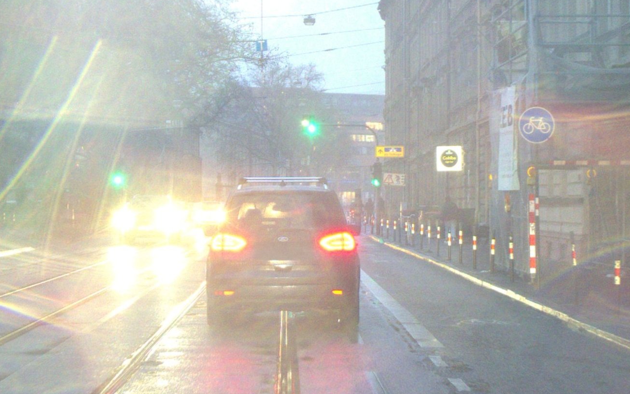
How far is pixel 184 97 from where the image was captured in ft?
147

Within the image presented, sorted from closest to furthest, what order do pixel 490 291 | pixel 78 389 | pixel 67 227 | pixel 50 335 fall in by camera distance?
pixel 78 389
pixel 50 335
pixel 490 291
pixel 67 227

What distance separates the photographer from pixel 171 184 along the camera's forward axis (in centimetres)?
1882

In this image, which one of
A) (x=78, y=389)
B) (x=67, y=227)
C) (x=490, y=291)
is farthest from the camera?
(x=67, y=227)

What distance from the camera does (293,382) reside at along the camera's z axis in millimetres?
18734

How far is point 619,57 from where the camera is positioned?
2971cm

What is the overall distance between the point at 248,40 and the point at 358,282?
26542 mm

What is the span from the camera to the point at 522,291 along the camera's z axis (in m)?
27.6

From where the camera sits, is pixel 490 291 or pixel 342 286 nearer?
pixel 342 286

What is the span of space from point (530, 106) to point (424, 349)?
32.9 ft

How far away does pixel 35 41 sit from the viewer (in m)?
55.2

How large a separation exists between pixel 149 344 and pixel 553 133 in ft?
38.7

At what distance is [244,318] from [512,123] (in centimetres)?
997

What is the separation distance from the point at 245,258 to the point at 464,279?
30.6 ft

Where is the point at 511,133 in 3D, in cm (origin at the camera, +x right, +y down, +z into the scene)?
(326, -104, 2758)

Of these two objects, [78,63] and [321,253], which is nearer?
[321,253]

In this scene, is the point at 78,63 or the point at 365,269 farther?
the point at 78,63

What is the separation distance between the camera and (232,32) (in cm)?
4475

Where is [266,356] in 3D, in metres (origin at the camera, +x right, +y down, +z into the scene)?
(-0.56, 1.81, 18.87)

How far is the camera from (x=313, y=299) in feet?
62.1

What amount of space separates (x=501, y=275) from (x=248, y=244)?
9406 mm

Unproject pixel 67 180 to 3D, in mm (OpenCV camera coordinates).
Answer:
(-9179, -631, 61375)

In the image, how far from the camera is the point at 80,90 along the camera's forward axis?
6094cm
